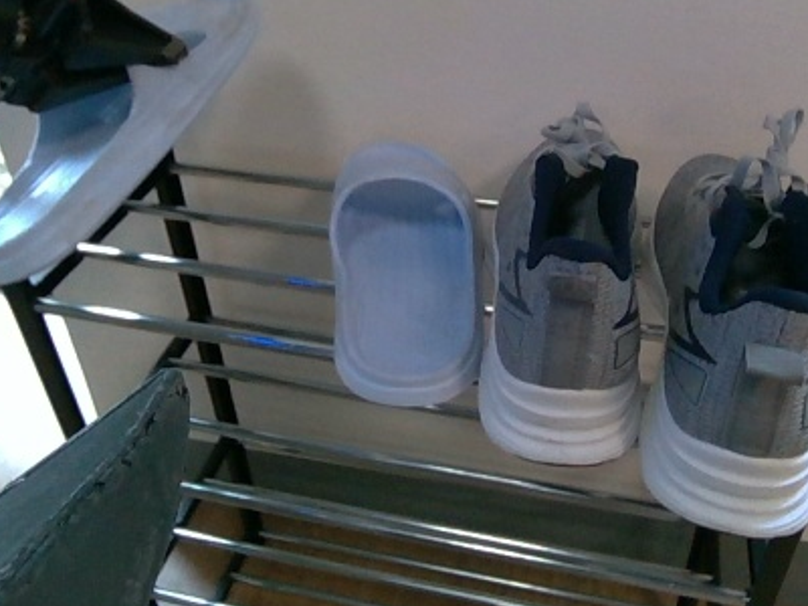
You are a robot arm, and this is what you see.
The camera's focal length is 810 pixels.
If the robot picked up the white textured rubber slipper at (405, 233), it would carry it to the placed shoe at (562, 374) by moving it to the right in the frame.
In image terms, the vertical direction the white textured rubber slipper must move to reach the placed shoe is down.
